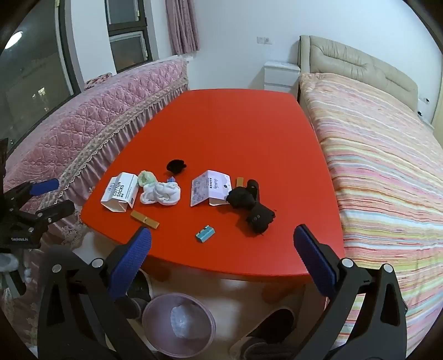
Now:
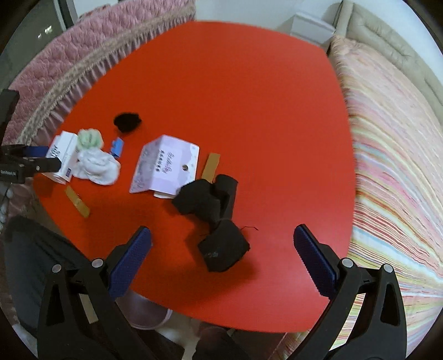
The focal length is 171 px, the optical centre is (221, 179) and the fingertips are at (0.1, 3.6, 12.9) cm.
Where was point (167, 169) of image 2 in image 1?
[216, 187]
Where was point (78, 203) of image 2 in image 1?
[146, 220]
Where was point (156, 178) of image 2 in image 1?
[211, 191]
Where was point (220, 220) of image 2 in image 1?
[255, 201]
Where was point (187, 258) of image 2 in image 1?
[238, 233]
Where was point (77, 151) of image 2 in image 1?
[138, 186]
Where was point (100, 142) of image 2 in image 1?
[156, 180]
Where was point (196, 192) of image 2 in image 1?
[239, 192]
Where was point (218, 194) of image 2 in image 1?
[250, 190]
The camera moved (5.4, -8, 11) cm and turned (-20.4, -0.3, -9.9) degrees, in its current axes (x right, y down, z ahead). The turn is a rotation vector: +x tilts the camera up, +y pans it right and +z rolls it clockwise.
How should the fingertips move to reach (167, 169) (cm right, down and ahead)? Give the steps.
Match in image 1: (216, 187)
Lens distortion: small
Corrected for the turn = (216, 187) rotated by (20.4, 0.3, 9.9) degrees = (221, 124)
Parallax in x = 221 - 167 = 54 px
Pixels from centre = 221 - 221 = 0 px
Depth = (focal length · move right - pixels from centre · move ahead) / parallax = (171 · 5.4 - 0 · 11) / 54 = (923.4 - 0) / 54 = 923.4 / 54 = 17.1 cm
Right of the camera ≈ -5.6 cm
Down from the camera ≈ -1.0 cm
From the fingertips = (right, down, depth) - fingertips = (-5.6, -1.0, 17.1) - (0.1, 3.6, 12.9) = (-5.7, -4.6, 4.2) cm
Between the fingers? no
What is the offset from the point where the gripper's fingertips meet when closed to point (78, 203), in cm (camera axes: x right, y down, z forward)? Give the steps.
Match in image 1: (146, 220)
Lens distortion: too large to triangulate
Depth ≈ 15.6 cm
Right of the camera ≈ -17.9 cm
Down from the camera ≈ 3.0 cm
From the fingertips = (right, down, depth) - fingertips = (-17.9, 3.0, 15.6) - (0.1, 3.6, 12.9) = (-18.0, -0.6, 2.7) cm
Between the fingers? no
